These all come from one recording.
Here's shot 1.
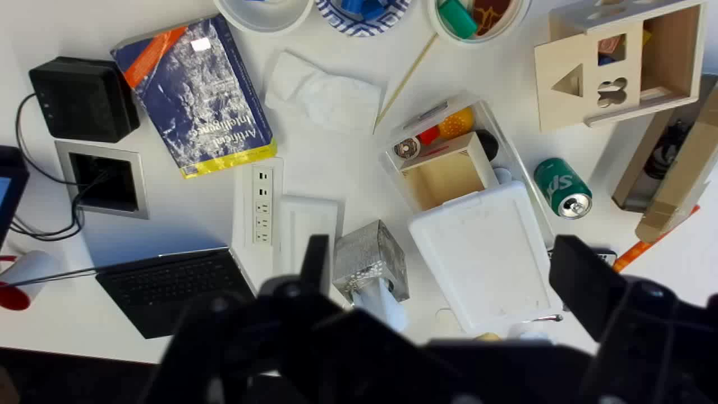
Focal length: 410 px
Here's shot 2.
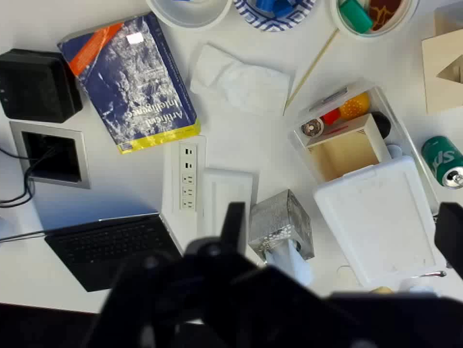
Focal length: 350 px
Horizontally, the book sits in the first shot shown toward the left.
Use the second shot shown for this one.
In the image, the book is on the left.
